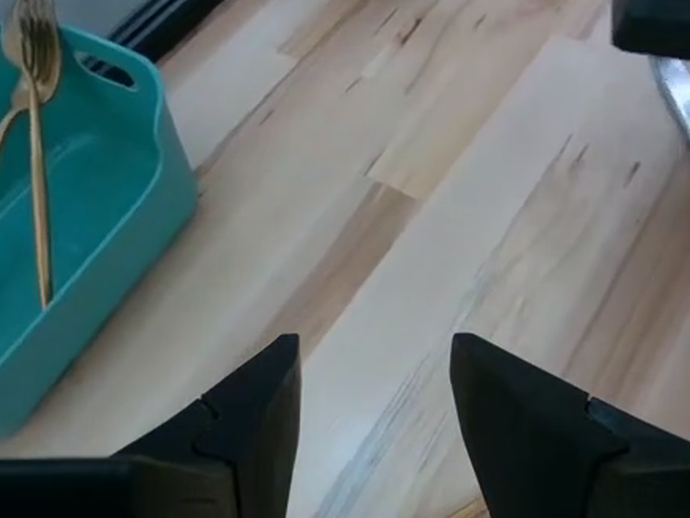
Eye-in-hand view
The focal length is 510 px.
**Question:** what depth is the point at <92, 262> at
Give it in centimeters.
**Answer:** 22.6 centimeters

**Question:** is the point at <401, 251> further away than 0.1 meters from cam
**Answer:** Yes

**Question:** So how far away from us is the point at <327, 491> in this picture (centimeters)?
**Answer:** 21.3 centimeters

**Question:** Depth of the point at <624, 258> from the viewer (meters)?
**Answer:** 0.245 meters

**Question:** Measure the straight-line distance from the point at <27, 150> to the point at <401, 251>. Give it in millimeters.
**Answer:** 233 millimeters

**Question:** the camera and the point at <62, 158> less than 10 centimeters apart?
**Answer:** No

